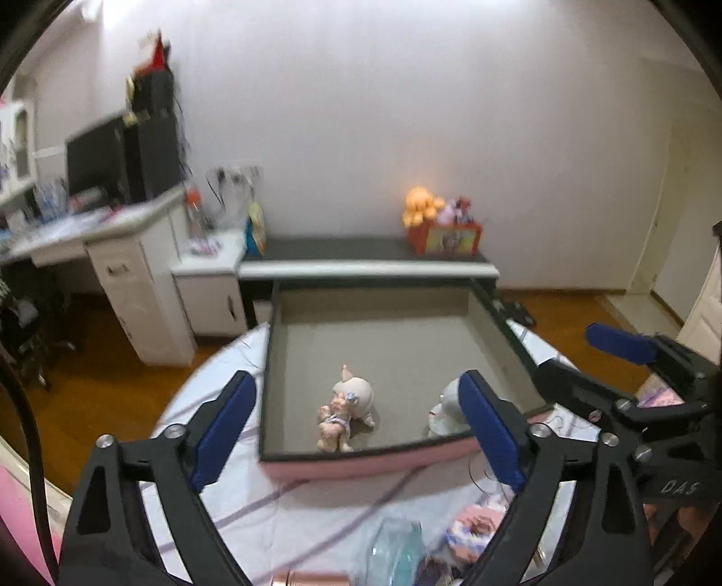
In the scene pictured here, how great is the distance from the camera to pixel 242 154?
1085 mm

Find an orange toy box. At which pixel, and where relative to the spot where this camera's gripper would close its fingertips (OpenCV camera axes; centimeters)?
[444, 239], offset (41.8, -30.0, 109.3)

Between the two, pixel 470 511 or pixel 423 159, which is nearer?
pixel 470 511

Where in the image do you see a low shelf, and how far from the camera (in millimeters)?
(369, 266), 1143 millimeters

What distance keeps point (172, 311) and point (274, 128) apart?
906 millimetres

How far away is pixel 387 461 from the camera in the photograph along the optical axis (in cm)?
19.1

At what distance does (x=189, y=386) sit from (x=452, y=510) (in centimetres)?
30.0

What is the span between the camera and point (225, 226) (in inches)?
49.61

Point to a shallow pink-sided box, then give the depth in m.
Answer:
[361, 469], 0.193 m

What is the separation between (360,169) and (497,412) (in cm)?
128.7

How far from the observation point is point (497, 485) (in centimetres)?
19.1

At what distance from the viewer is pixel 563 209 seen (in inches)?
55.12

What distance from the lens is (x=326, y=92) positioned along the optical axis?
3.186 feet

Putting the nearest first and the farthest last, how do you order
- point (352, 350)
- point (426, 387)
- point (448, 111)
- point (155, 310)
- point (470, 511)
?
point (470, 511) → point (426, 387) → point (352, 350) → point (155, 310) → point (448, 111)

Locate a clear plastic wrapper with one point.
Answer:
(397, 550)

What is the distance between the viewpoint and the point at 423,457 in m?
0.197

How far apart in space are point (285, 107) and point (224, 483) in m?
1.292

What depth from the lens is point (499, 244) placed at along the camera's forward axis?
1.516m

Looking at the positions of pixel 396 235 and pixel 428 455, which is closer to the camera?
pixel 428 455

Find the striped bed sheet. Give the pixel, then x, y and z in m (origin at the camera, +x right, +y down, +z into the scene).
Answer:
(289, 509), at (-0.054, 0.176, 0.176)

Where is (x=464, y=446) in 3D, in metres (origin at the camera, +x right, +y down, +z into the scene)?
(0.094, 0.129, 0.201)

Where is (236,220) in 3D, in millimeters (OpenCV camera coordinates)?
(-582, -378, 1250)
